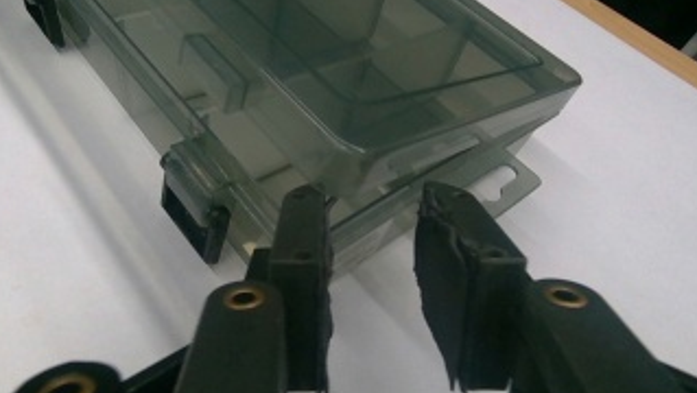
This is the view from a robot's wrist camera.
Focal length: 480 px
Compare the depth of the surface at (36, 90) and the surface at (252, 225); which is closer to the camera? surface at (252, 225)
At what distance from the camera does the surface at (628, 291) appear? (Unit: centimetres) Just the number. 18.1
Calculate the distance from the surface at (643, 241) to the surface at (252, 225). (Unit: centimetres) Just the number. 17.3
What's the camera's distance to the surface at (643, 241)? (Unit: centimetres) Just the number. 20.2
